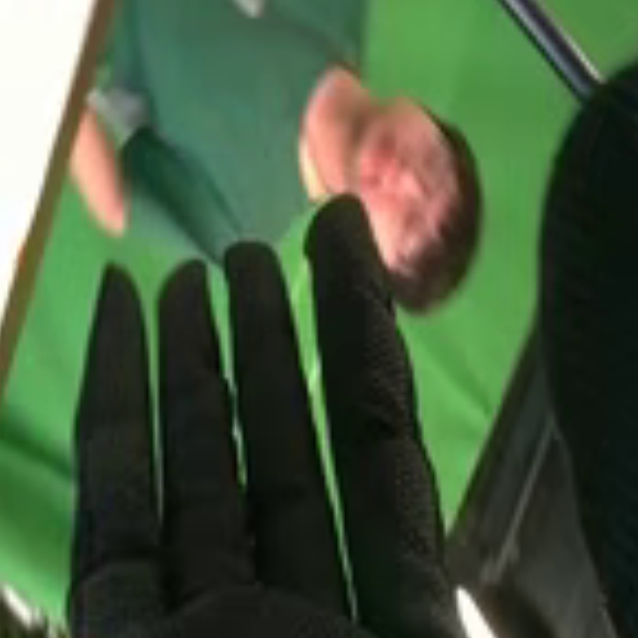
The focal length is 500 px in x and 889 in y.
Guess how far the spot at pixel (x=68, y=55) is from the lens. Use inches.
It's roughly 13.3in from the lens.
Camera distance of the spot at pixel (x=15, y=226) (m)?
0.334m or so.
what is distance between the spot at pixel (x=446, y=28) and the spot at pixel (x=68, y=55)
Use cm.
It's about 120.6cm.
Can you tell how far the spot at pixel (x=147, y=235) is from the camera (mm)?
Its depth is about 891mm.
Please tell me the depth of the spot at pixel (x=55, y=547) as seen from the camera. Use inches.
51.8in from the camera.
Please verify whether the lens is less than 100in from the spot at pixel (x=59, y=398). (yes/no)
yes
